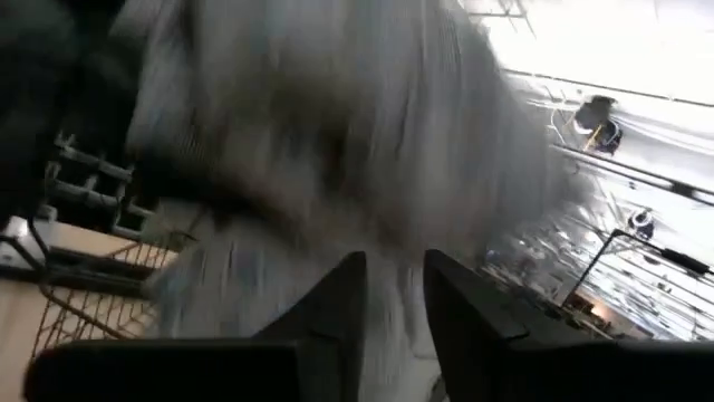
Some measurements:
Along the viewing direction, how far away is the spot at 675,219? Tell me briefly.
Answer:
Roughly 345 cm.
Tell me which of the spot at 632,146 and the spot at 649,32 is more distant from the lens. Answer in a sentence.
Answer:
The spot at 632,146 is further away.
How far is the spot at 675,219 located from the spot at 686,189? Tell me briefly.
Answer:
approx 34 cm
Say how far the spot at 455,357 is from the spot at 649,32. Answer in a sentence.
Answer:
It's about 323 cm.
